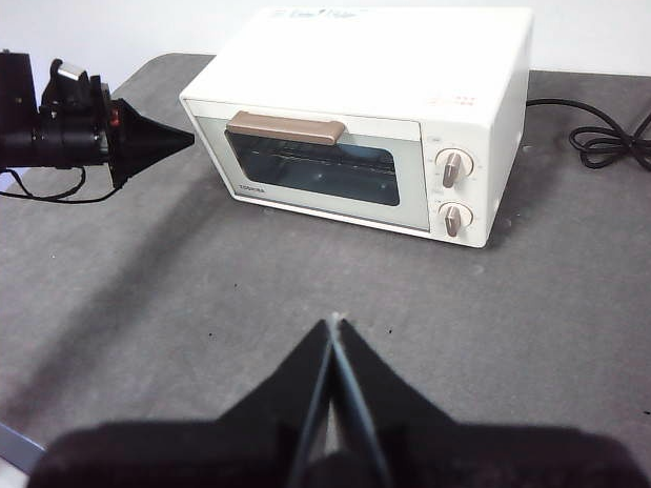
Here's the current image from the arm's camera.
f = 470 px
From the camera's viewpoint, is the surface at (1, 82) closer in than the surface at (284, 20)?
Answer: Yes
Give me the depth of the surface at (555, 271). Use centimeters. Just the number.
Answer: 53.7
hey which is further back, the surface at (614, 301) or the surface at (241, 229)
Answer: surface at (241, 229)
